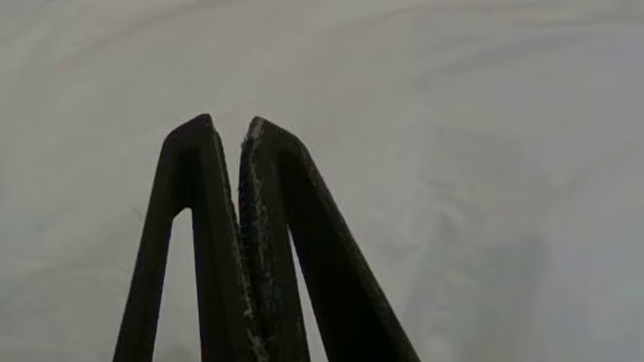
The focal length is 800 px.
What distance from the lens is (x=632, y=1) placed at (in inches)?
15.89

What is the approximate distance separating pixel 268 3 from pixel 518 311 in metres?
0.18

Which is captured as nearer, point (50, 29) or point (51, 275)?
point (51, 275)

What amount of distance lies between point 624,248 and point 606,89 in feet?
0.24

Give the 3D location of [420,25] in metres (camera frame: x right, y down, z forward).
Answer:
(0.043, -0.072, 0.381)

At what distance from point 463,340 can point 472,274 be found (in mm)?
25

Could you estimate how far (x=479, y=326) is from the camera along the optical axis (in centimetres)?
31.5

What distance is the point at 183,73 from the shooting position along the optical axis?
34.3 centimetres

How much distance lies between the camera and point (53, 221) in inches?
11.96

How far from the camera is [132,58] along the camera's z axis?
34.5cm

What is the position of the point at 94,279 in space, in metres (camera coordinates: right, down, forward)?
(-0.088, 0.038, 0.299)

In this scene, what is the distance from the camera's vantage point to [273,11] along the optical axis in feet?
1.23

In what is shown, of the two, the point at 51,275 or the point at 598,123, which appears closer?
the point at 51,275

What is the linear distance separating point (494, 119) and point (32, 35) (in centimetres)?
20.7

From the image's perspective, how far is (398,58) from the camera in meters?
0.37

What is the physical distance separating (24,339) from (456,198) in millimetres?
180

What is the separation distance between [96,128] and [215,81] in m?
0.06

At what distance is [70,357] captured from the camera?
0.987 feet

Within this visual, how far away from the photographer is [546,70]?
366mm

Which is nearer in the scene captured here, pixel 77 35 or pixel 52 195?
pixel 52 195

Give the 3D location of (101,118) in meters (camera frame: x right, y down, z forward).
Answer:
(-0.092, -0.026, 0.325)
